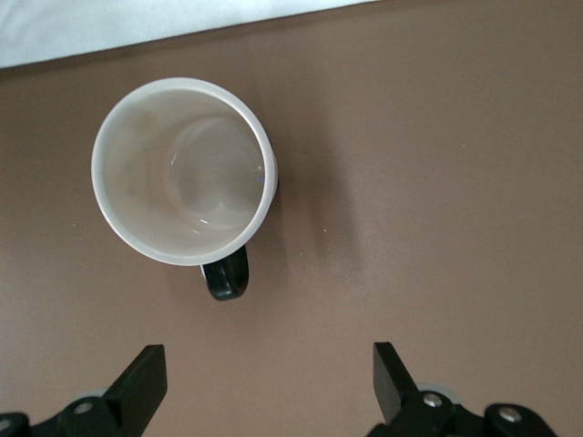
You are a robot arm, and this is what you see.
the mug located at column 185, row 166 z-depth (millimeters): 265
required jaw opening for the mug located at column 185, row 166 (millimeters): 97
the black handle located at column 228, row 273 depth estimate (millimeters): 211
